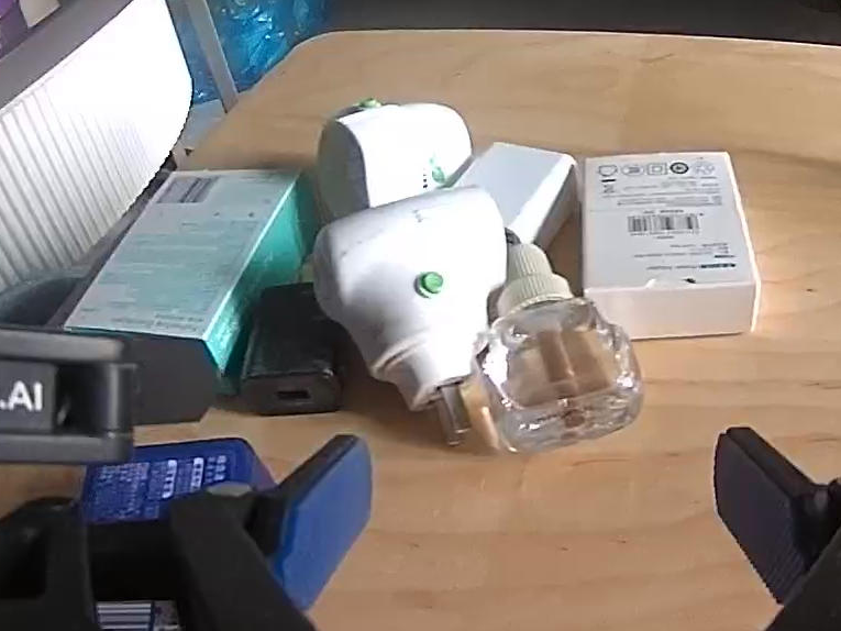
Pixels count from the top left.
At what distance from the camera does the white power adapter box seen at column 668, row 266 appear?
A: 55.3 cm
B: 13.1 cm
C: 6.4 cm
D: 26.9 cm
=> D
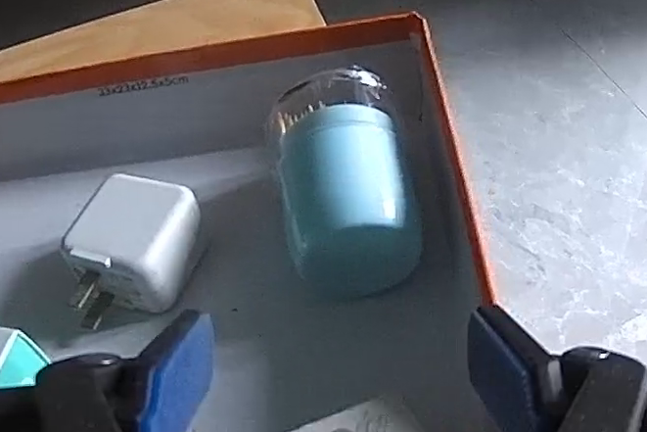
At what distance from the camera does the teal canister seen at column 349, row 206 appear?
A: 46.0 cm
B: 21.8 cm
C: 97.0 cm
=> B
